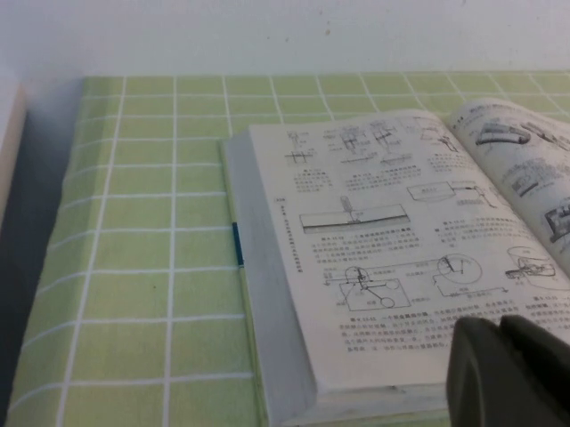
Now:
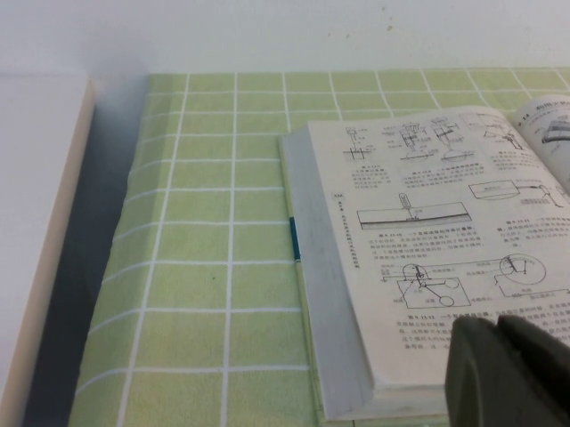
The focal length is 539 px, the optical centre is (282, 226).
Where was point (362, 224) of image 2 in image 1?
[304, 228]
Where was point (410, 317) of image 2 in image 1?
[352, 319]
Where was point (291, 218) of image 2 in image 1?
[234, 223]
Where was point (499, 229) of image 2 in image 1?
[436, 229]
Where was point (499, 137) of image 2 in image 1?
[435, 140]
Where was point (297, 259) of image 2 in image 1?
[240, 264]
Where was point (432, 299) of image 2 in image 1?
[373, 301]
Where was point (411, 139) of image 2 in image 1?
[351, 142]
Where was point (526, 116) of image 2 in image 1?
[461, 118]
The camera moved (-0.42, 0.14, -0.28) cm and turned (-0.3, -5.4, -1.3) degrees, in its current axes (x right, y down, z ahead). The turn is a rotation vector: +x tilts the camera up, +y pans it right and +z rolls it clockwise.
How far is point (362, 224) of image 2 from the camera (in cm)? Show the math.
Match in image 1: (304, 228)
Lens distortion: small
Without the rotation = (304, 228) rotated by (0.3, 5.4, 1.3) degrees = (355, 226)
Shift in x = 355 - 362 = -7 px, too small to triangulate
Estimated depth: about 35.3 cm
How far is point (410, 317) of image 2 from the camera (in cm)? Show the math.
Match in image 1: (352, 319)
Lens distortion: small
Without the rotation = (352, 319) rotated by (0.3, 5.4, 1.3) degrees = (402, 320)
Shift in x = 402 - 410 = -8 px, too small to triangulate
Estimated depth: about 29.2 cm
